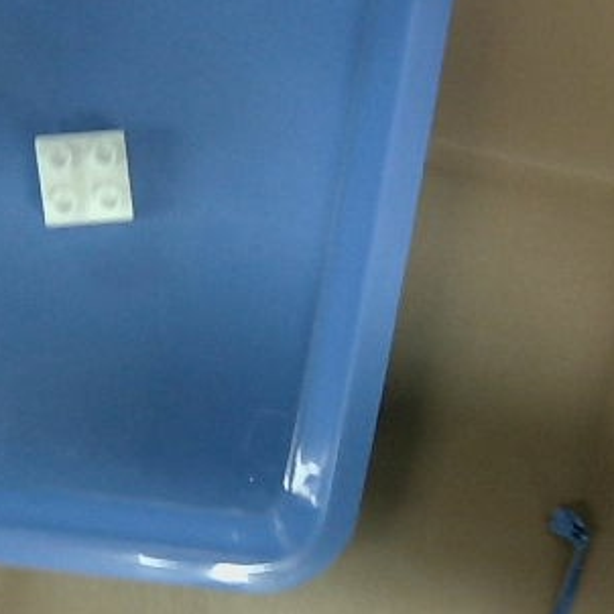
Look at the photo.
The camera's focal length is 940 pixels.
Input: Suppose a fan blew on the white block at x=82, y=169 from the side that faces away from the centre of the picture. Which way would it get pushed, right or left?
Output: right
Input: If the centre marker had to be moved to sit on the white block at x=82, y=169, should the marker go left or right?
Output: left
